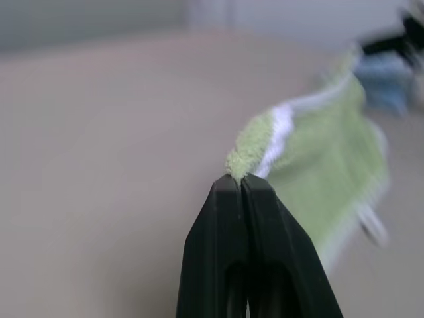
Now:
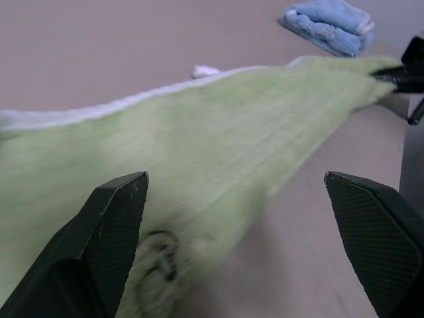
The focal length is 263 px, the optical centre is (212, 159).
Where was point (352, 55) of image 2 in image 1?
[406, 111]
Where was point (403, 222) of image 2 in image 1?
on the gripper
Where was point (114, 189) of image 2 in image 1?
on the gripper
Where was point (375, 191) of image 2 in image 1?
on the gripper
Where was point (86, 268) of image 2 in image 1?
on the gripper
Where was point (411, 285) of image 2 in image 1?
on the gripper
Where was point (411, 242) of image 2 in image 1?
on the gripper
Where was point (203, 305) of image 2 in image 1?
out of view
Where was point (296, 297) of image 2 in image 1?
out of view
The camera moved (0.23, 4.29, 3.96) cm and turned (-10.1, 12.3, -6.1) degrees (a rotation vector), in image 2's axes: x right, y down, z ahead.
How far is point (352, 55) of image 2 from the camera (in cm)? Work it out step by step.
Match in image 1: (406, 111)
Lens distortion: small
With the camera's turn undone = (406, 111) rotated by (10.1, -12.3, 6.1) degrees = (341, 87)
Shift in y = 87 - 55 = 32 px
Pixels from centre = 87 - 159 = -72 px
Depth = (focal length × move down - pixels from centre × move ahead) / shift = (263 × 4.29 - (-72) × 3.96) / 32 = (1128.27 - (-285.12)) / 32 = 1413.39 / 32 = 44.2 cm
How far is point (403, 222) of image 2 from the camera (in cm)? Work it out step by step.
Match in image 1: it moves with the camera, so can't triangulate
Depth ≈ 6.3 cm
